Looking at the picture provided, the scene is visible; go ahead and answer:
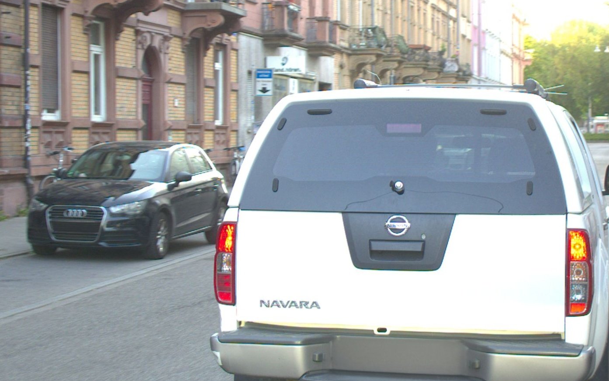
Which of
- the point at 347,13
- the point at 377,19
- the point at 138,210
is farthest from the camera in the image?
the point at 377,19

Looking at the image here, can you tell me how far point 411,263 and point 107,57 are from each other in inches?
951

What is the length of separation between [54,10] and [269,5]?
52.1ft

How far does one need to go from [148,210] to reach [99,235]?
0.68 meters

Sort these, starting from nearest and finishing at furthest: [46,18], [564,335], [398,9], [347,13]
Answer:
[564,335] < [46,18] < [347,13] < [398,9]

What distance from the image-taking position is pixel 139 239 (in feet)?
59.1

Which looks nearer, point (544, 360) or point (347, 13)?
point (544, 360)

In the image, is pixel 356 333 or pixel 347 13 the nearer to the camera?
pixel 356 333

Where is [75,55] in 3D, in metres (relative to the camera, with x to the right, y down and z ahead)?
(-4.30, -2.52, 28.09)

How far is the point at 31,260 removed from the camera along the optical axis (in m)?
17.7

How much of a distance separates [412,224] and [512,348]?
2.24ft

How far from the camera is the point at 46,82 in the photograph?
26.5 m

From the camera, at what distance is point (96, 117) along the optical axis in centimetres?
2867

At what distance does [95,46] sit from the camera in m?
28.8

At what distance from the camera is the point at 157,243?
18.3 m

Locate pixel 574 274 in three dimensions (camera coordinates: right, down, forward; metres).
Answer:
(1.14, 0.36, 6.37)

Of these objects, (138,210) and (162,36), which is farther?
(162,36)

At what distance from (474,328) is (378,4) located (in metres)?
54.5

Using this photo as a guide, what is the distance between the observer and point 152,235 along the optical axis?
59.5 ft

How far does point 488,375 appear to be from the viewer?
21.2 feet

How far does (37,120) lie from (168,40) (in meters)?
7.59

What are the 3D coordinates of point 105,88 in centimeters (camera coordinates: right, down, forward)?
(-396, -202, 2984)

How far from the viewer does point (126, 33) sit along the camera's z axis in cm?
3056
